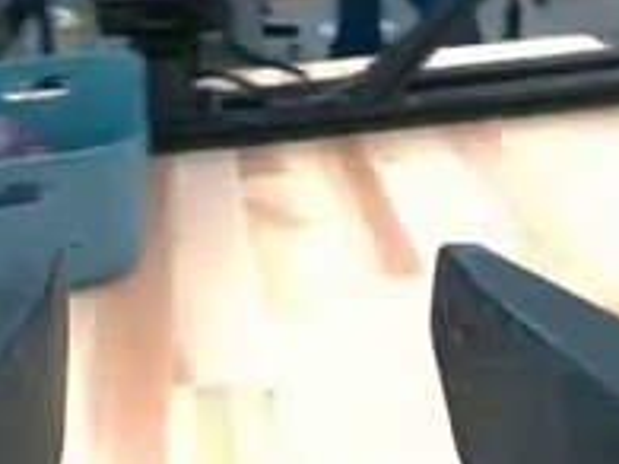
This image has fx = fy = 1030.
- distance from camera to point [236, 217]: 0.61 m.
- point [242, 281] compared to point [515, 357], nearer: Point [515, 357].
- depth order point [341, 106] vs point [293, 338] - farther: Point [341, 106].
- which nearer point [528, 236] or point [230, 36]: Point [528, 236].
